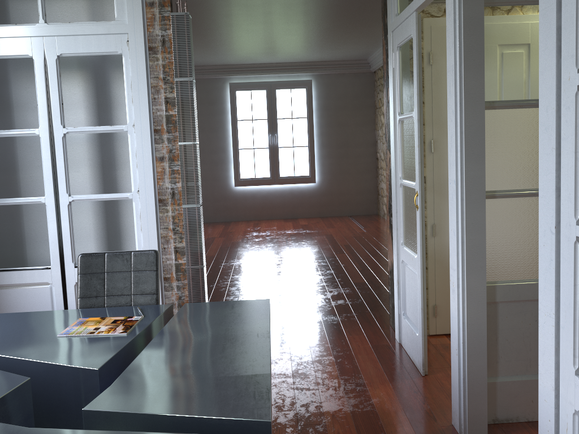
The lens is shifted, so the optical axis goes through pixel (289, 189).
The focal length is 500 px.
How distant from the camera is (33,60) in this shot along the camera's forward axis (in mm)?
3445

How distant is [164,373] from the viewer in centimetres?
177

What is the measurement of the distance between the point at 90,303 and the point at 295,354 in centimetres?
147

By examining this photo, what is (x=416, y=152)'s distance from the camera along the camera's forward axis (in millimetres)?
2978

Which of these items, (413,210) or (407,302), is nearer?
(413,210)

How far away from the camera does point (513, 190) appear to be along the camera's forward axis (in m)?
2.44

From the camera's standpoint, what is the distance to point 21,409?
5.70 feet

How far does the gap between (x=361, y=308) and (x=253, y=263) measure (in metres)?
2.13

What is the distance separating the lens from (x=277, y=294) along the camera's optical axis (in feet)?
16.0

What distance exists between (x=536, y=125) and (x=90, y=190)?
2848 millimetres

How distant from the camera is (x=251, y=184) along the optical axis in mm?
9675

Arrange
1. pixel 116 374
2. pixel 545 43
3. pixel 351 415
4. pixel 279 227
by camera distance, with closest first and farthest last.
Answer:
pixel 545 43, pixel 116 374, pixel 351 415, pixel 279 227

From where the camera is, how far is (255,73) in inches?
375

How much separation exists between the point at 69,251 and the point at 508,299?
2606mm

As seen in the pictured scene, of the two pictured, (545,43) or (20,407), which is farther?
(20,407)

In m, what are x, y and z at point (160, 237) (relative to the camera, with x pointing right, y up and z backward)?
(-0.83, -0.31, -3.23)

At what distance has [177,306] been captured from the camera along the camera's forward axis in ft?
10.7

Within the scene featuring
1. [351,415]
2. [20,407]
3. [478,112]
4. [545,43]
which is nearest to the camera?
[545,43]

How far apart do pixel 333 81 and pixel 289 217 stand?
278 cm

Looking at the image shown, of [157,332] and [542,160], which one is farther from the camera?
[157,332]

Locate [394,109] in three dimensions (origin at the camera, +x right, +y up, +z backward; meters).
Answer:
(0.72, 0.54, -3.44)

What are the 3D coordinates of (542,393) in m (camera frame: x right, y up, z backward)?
(0.84, -0.67, -1.65)

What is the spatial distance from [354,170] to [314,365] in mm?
6845
